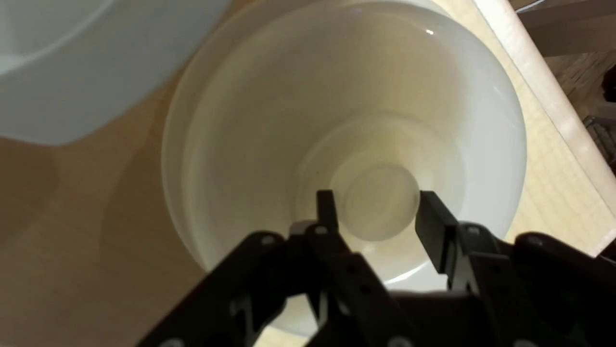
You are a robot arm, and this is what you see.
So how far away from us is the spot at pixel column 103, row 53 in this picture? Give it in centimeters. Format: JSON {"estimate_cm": 9.2}
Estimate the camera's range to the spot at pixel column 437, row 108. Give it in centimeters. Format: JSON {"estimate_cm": 18.0}
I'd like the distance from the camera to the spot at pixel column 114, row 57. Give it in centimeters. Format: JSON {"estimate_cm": 9.3}
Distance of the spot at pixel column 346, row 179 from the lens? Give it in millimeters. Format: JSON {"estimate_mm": 181}
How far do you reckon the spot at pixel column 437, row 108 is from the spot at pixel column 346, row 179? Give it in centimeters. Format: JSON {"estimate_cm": 5.8}
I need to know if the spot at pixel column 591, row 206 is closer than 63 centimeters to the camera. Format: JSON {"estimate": true}
